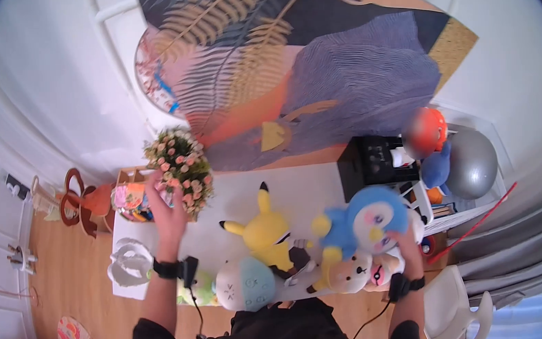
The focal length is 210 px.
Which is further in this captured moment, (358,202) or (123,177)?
(123,177)

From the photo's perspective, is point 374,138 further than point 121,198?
Yes

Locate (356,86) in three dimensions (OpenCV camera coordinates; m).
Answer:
(0.227, -0.223, 0.502)

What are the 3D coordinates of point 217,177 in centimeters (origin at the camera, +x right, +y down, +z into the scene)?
(-21.0, 2.9, 80.6)

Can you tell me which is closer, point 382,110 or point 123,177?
point 382,110

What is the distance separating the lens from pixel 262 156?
2.717 ft

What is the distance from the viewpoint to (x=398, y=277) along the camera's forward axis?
35.8 centimetres

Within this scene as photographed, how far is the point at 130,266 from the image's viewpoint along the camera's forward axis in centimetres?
61.1

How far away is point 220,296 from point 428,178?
1.015 meters

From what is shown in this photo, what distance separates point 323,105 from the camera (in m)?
0.568

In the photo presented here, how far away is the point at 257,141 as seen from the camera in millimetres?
714

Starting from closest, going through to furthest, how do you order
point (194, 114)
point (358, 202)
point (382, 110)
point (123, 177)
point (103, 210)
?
point (358, 202)
point (194, 114)
point (382, 110)
point (123, 177)
point (103, 210)

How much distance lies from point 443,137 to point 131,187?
1.496 meters

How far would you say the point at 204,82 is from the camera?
0.427m

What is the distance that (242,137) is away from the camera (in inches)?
26.53

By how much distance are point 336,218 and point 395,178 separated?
48.3cm

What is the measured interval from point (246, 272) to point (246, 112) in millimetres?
494

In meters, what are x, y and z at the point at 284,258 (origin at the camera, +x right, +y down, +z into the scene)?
(0.045, 0.294, 0.658)

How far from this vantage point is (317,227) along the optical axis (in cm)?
45.2

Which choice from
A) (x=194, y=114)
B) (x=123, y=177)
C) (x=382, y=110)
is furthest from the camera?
(x=123, y=177)

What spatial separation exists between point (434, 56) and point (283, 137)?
556 millimetres

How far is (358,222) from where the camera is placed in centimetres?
40.2

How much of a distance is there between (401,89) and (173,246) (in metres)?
0.719
